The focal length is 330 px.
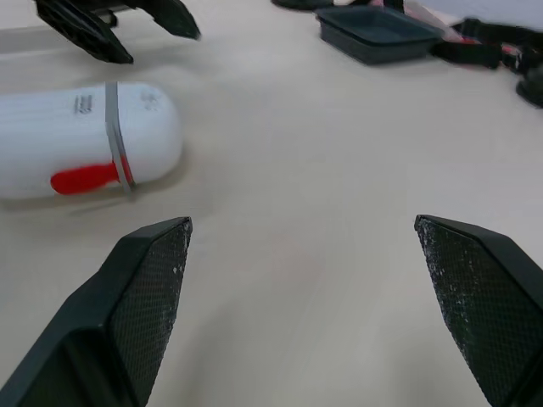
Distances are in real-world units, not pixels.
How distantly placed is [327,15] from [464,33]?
17.4 centimetres

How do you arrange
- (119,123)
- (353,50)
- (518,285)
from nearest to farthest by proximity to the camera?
(518,285)
(119,123)
(353,50)

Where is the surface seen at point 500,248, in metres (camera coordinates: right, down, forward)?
(0.049, 0.010, 0.070)

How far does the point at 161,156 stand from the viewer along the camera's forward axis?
174mm

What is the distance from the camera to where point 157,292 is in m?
0.074

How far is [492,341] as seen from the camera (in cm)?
6.7

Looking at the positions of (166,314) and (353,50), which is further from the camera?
(353,50)

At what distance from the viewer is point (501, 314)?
64 mm

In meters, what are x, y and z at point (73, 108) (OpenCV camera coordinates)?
(-0.103, -0.050, 0.169)

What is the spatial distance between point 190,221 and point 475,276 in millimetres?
78

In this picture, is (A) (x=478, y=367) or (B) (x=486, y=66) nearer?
(A) (x=478, y=367)

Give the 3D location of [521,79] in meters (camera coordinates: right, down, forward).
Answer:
(0.258, -0.130, 0.339)

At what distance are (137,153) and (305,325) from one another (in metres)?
0.116

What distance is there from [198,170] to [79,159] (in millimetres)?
65

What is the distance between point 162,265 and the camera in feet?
0.255

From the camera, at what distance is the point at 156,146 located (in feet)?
0.562

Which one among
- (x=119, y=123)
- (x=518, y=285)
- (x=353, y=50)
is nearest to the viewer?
(x=518, y=285)

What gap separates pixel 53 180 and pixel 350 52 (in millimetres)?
323

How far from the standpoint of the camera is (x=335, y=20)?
0.374 m

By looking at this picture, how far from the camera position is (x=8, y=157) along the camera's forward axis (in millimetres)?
151

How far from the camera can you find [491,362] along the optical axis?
68 millimetres

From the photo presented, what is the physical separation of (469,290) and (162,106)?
0.552 ft

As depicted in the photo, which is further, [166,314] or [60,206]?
[60,206]
